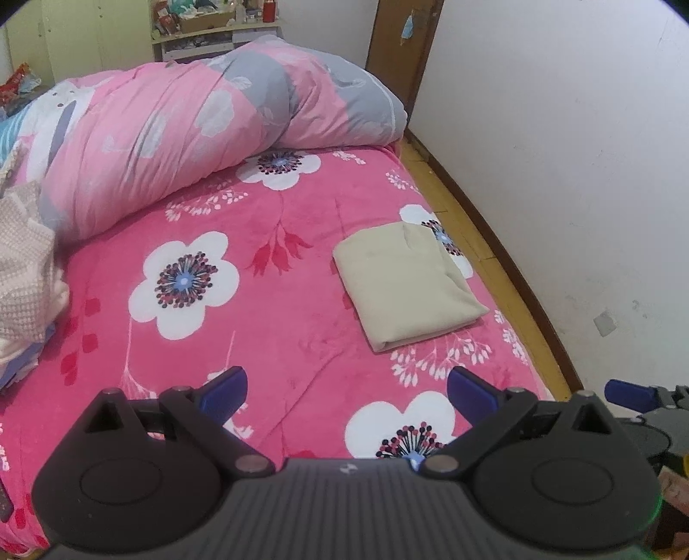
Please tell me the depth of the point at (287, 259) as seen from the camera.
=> Depth: 63 cm.
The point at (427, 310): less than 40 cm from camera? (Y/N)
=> N.
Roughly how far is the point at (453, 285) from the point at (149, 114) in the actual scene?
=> approx 73 cm
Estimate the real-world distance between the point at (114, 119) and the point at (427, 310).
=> They're about 78 cm apart.
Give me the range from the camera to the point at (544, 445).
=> About 6 cm from the camera.
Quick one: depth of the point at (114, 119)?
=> Maybe 51 cm.
